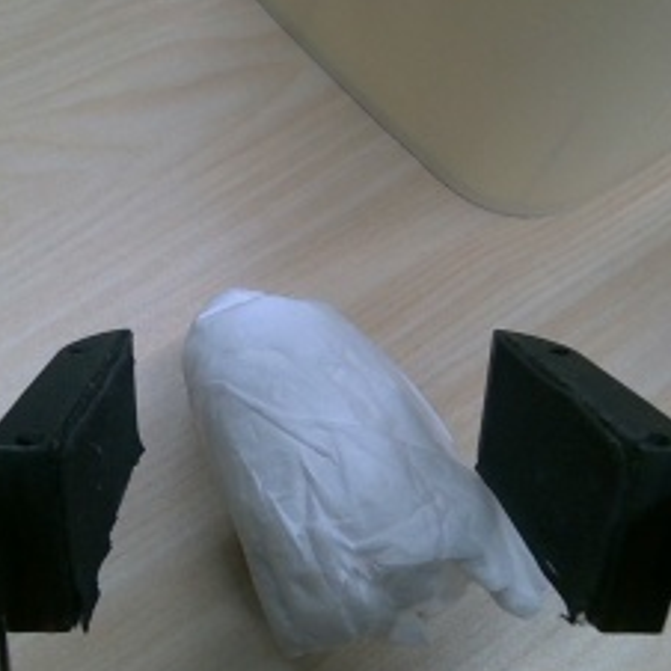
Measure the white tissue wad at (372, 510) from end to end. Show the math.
Physical size ≈ 5.9 cm
Endpoints: (296, 301), (420, 638)
Apparent size = √((420 − 296)² + (638 − 301)²) = 359 px
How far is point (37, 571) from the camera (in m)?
0.07
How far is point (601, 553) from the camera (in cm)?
7.5
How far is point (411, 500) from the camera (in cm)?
9.5
